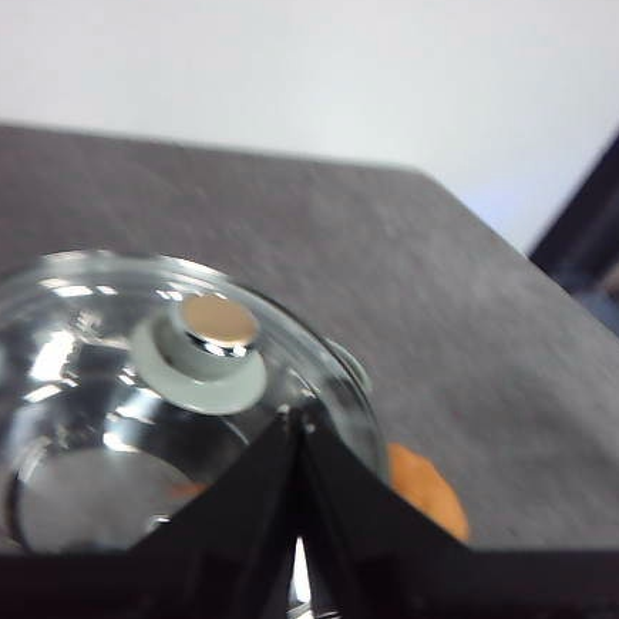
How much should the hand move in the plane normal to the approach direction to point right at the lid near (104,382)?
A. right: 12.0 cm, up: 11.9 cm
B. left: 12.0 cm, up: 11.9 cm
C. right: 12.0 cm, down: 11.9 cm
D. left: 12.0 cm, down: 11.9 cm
D
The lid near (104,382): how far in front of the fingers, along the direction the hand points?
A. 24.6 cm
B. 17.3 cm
A
